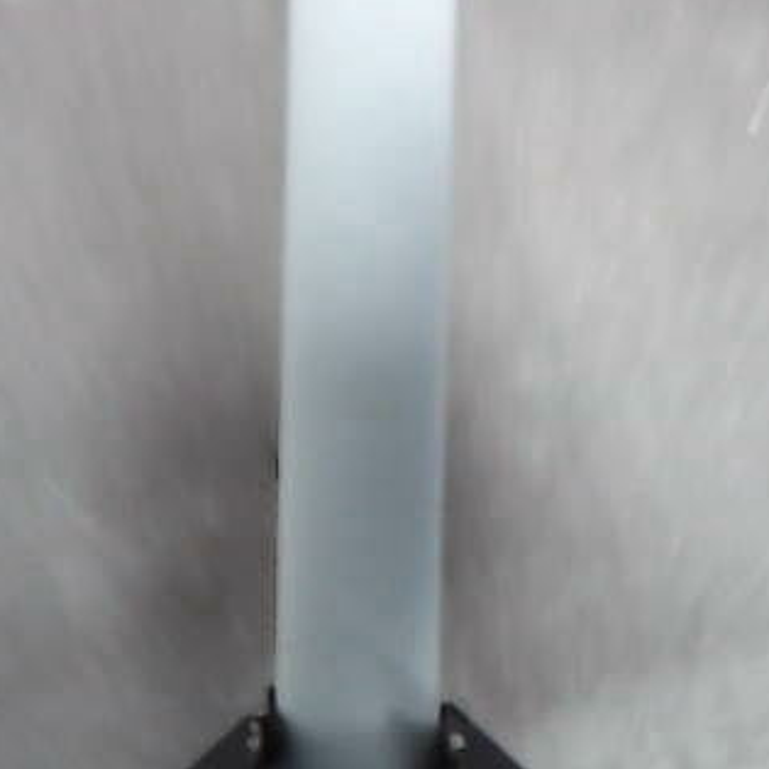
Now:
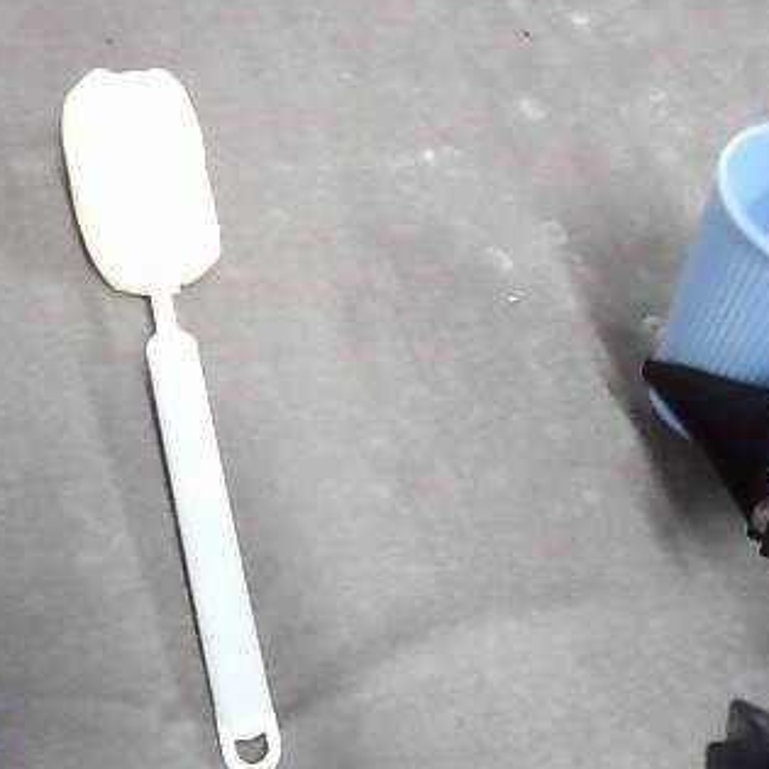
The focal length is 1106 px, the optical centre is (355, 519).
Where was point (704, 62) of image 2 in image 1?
out of view
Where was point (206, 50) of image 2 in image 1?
out of view
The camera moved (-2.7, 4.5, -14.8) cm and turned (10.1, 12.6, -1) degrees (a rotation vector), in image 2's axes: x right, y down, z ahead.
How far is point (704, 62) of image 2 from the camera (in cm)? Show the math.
Same point in image 1: out of view, so can't triangulate
Depth by eye ~ 63.1 cm
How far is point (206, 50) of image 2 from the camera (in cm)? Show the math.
Same point in image 1: out of view, so can't triangulate
Depth by eye ~ 52.9 cm
